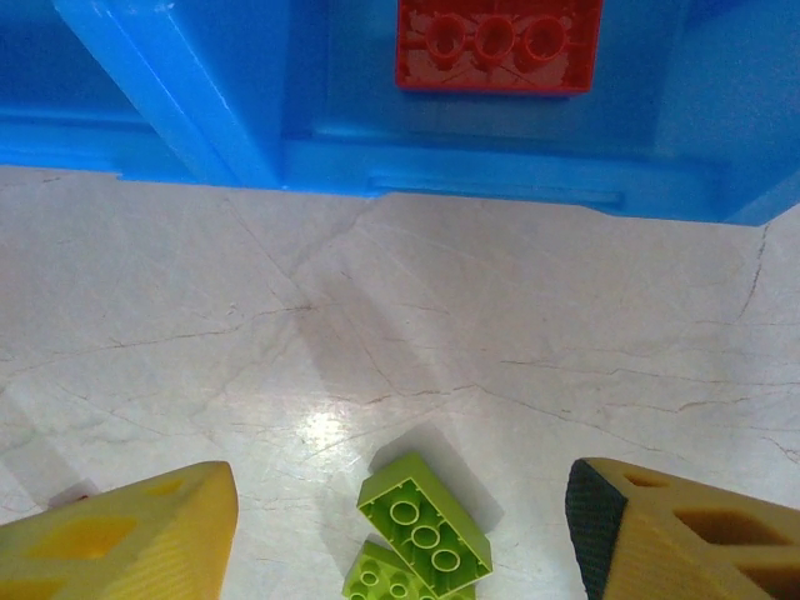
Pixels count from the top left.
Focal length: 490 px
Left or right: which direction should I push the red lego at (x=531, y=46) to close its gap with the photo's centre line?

left

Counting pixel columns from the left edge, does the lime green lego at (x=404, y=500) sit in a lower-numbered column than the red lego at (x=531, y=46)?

yes

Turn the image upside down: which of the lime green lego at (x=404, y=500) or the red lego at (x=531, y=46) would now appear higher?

the lime green lego

